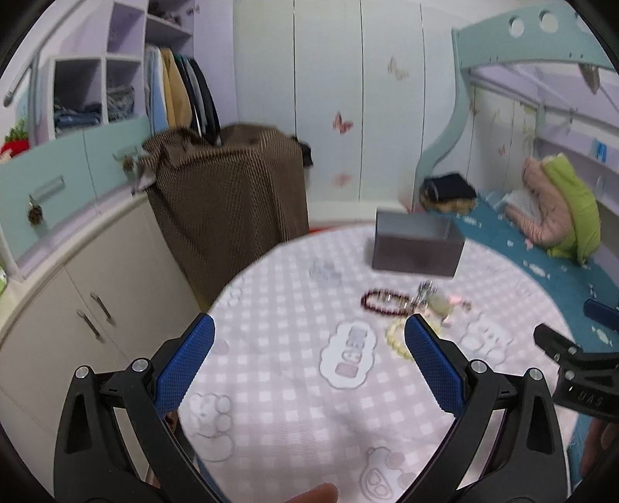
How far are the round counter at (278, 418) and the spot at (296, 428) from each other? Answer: 1.9 centimeters
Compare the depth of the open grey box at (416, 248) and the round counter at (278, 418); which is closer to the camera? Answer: The round counter
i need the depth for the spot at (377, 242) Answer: 34.0 centimeters
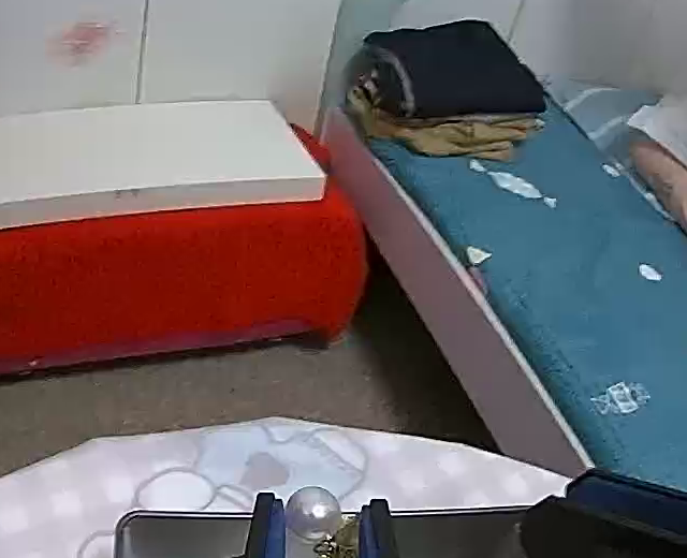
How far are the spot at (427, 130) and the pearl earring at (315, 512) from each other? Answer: 106.5 centimeters
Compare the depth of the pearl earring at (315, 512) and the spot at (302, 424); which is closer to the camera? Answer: The pearl earring at (315, 512)
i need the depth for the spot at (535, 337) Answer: 84.9 centimeters
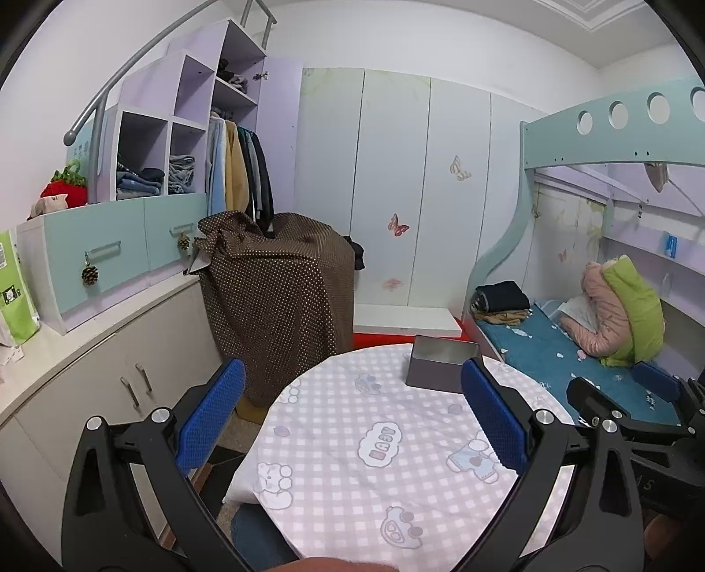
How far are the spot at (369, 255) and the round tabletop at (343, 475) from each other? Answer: 137.6 centimeters
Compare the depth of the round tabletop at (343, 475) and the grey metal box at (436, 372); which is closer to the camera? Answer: The round tabletop
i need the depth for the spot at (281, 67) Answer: 117.4 centimeters
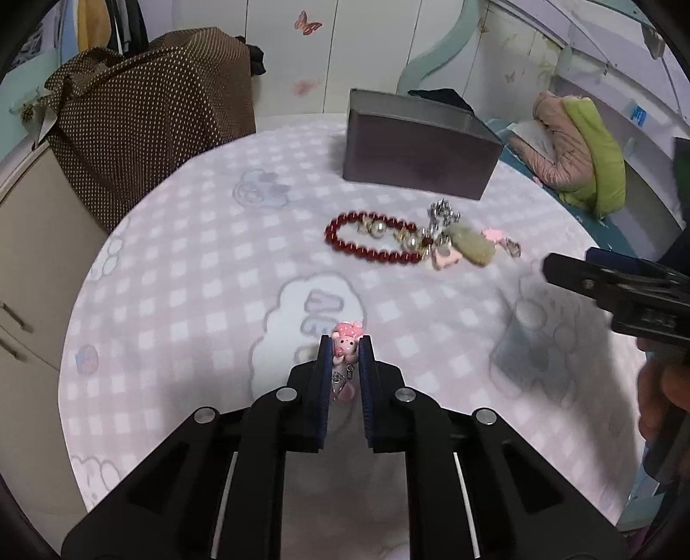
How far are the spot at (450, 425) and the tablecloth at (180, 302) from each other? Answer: 15.5 centimeters
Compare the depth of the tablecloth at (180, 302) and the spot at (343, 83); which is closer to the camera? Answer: The tablecloth at (180, 302)
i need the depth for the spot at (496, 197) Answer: 24.8 centimeters
